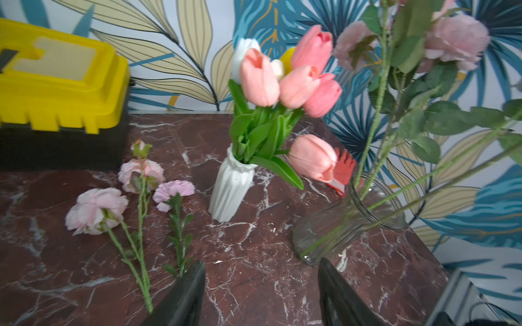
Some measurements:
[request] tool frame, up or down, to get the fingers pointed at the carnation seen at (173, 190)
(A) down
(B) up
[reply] A
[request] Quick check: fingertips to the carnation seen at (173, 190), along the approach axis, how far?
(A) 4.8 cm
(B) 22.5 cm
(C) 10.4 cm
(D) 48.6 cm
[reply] B
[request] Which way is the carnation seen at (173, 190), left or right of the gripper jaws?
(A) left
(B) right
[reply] A
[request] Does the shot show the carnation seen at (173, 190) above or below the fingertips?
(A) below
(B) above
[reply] B
